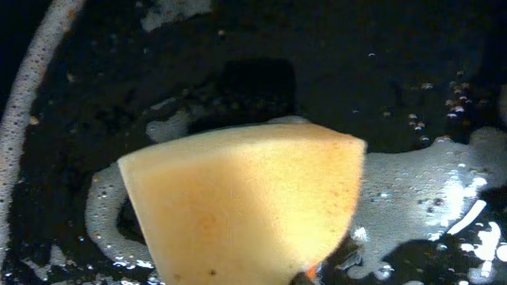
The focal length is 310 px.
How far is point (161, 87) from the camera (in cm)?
9.3
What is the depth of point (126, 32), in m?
0.089
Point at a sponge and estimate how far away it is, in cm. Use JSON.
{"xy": [244, 192], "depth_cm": 7.6}
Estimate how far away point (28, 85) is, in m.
0.092
